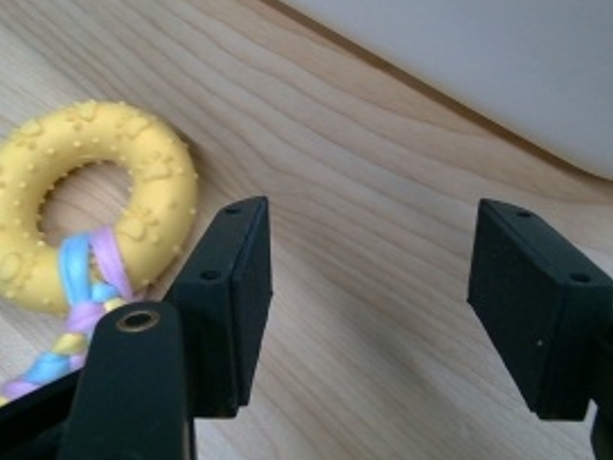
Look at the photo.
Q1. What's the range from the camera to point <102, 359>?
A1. About 6.2 cm.

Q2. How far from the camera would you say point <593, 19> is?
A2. 10.7 cm from the camera.

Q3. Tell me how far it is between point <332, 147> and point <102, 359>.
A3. I'd say 11.6 cm.

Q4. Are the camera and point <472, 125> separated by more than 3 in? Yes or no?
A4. yes

